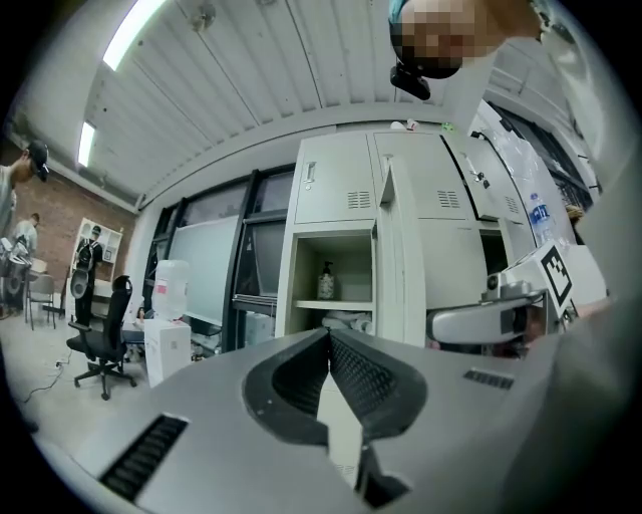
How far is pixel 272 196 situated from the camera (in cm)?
161.6

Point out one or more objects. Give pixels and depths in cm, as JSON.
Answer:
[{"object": "bottle", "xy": [326, 281], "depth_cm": 64.8}, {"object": "shelf", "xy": [319, 305], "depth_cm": 43.7}]

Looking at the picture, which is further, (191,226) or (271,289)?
(191,226)

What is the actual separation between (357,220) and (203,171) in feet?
7.55

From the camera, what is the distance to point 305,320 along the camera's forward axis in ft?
1.77

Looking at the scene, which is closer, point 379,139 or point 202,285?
point 379,139

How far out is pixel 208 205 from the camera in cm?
186.9

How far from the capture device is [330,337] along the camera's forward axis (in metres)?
0.10

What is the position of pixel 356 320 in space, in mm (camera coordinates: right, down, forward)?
(127, 240, 530)

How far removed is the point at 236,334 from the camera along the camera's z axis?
1241 millimetres

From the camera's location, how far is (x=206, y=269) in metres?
1.54

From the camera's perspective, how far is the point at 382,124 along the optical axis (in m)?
1.10

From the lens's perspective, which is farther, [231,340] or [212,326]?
[212,326]

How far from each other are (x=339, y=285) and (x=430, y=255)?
1.473ft

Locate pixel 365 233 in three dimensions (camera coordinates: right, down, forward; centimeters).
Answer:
(12.4, -6.6, 42.5)

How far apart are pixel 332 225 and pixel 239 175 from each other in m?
1.95

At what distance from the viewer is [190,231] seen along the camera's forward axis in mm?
1824

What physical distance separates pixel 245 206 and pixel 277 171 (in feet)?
1.92
